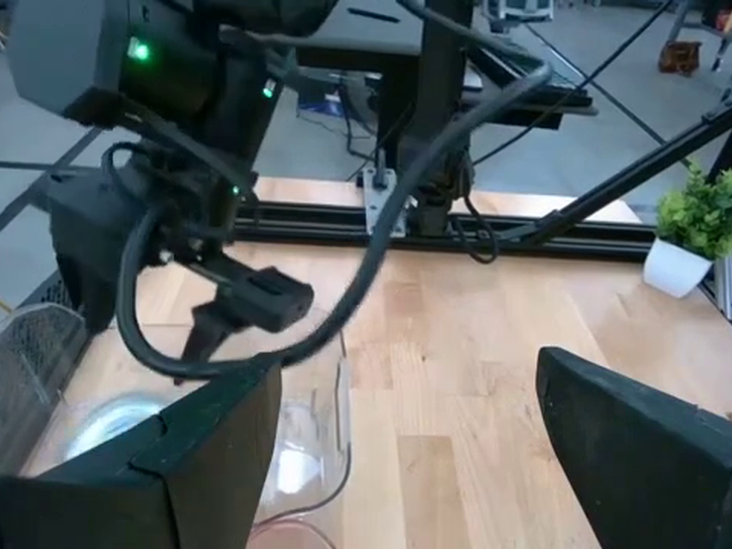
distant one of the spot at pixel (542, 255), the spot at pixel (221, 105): the spot at pixel (542, 255)
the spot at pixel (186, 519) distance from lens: 6.3 centimetres
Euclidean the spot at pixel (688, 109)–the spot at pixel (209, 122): 448.8 centimetres
